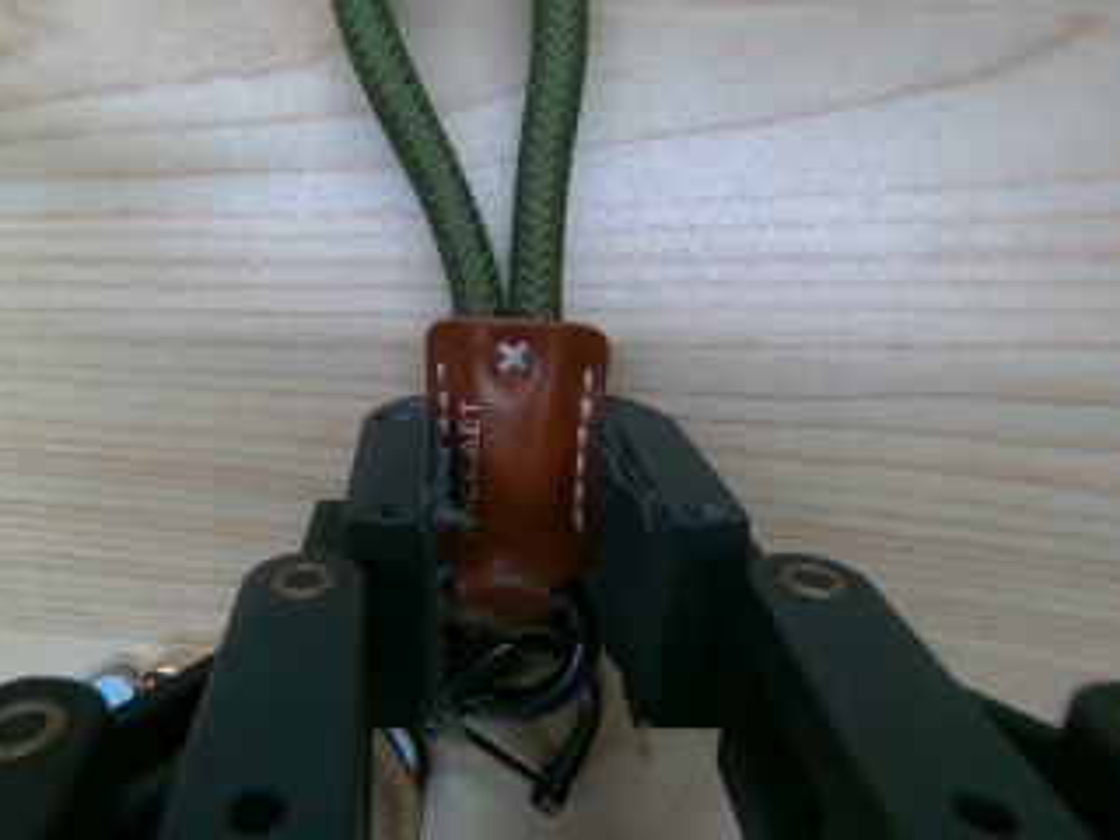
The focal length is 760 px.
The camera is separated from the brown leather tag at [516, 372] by 82 mm.
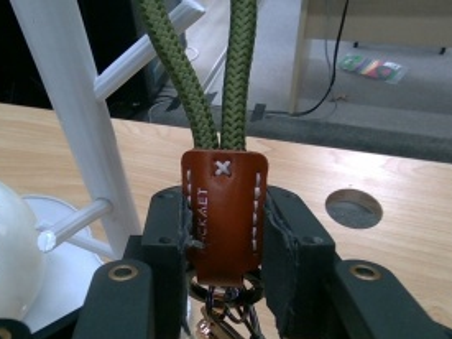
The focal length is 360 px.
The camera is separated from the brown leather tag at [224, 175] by 83 mm.
